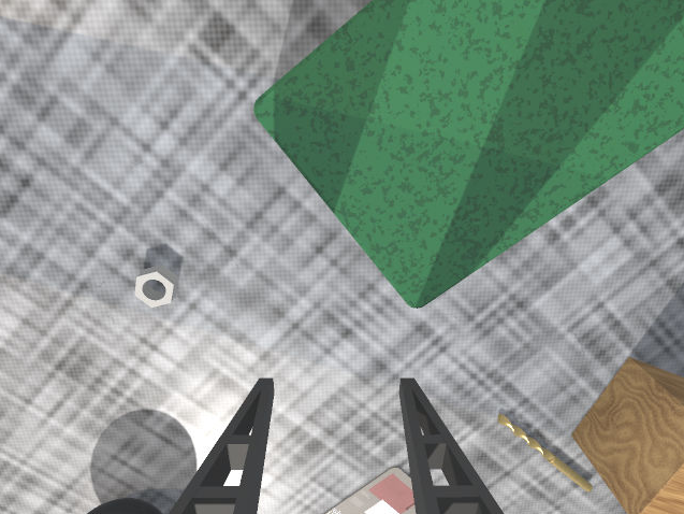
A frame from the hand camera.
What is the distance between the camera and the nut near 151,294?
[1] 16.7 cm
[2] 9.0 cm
1
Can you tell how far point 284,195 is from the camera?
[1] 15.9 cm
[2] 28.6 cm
1
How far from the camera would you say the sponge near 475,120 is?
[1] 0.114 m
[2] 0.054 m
1
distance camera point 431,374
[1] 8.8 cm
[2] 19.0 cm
2
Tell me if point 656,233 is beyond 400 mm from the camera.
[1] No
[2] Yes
1
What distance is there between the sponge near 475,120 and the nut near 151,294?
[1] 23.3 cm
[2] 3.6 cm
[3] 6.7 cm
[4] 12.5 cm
4
